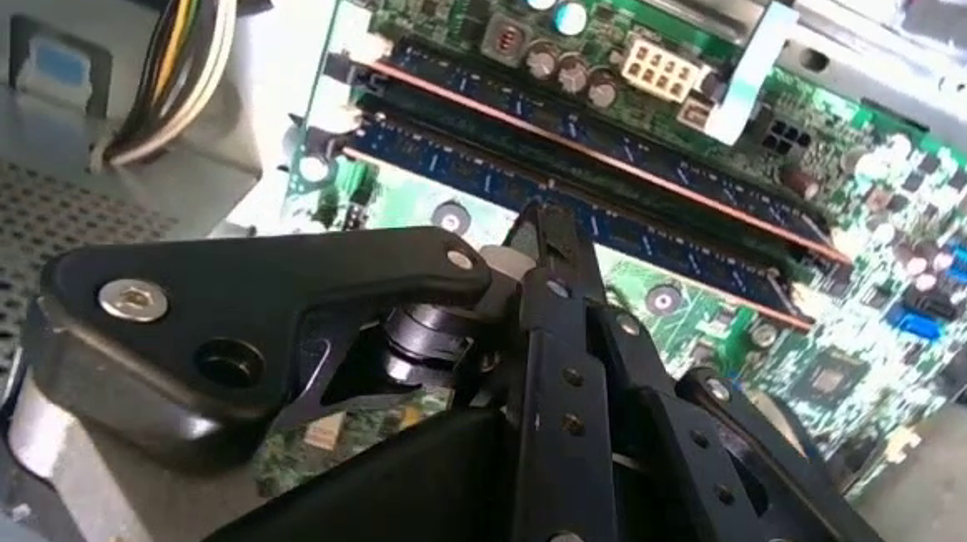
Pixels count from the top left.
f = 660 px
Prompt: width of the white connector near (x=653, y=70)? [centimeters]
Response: 1.1cm

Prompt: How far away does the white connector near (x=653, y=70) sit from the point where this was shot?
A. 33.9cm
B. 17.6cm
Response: B

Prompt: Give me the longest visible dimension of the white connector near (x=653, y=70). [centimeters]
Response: 2.0cm

